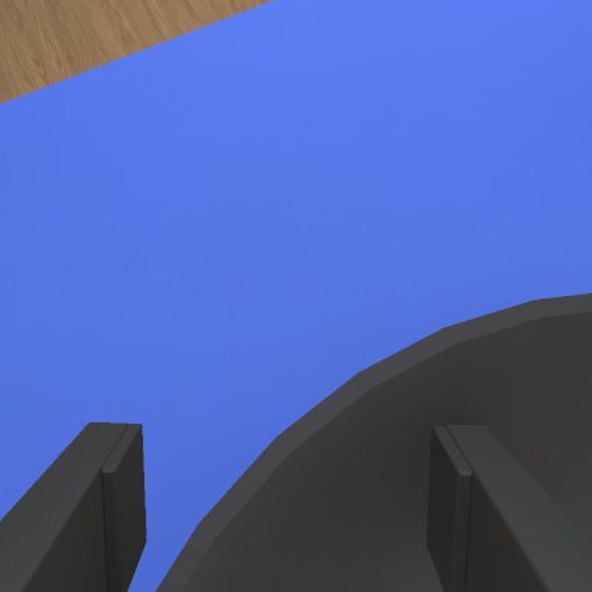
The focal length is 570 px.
point (82, 65) camera distance: 110.6 centimetres
farther object (point (557, 305) | point (407, 185)): point (407, 185)
viewer distance to point (415, 55): 16.3 centimetres
point (415, 55) / point (557, 305) distance: 10.1 centimetres
point (191, 389) distance from viewpoint: 13.2 centimetres
